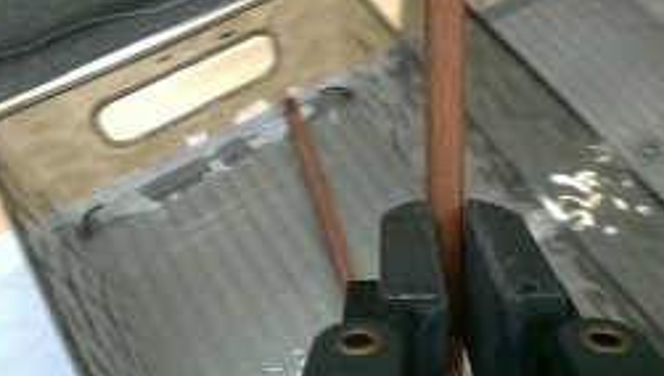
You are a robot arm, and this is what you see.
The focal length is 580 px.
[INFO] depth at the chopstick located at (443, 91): 90mm
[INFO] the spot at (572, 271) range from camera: 194mm
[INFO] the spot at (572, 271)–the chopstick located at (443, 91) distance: 132mm
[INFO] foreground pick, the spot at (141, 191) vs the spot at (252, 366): the spot at (252, 366)
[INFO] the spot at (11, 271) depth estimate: 273mm
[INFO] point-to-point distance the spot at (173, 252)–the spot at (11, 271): 71mm
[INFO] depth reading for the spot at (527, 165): 243mm
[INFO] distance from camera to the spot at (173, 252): 273mm
